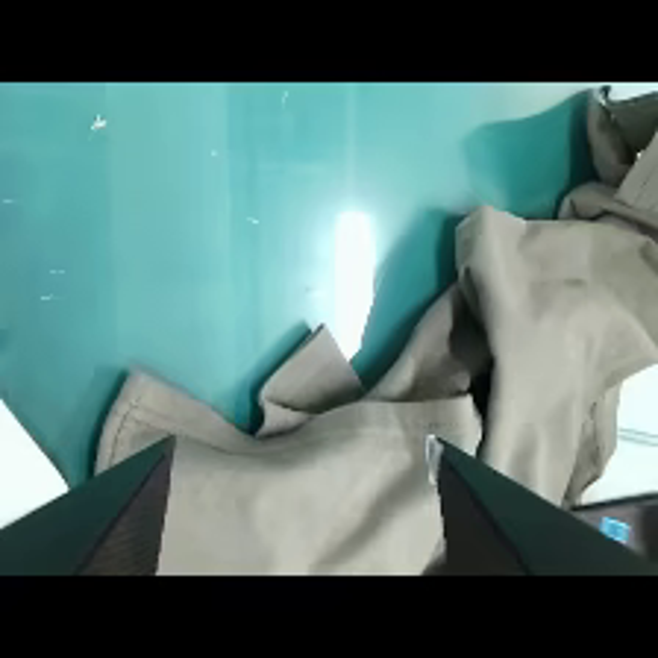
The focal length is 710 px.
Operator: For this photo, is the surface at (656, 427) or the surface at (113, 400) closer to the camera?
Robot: surface at (113, 400)
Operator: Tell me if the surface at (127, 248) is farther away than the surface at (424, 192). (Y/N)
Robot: N
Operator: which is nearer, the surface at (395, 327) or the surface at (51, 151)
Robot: surface at (51, 151)
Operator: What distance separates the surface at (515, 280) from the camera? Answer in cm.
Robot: 39.8
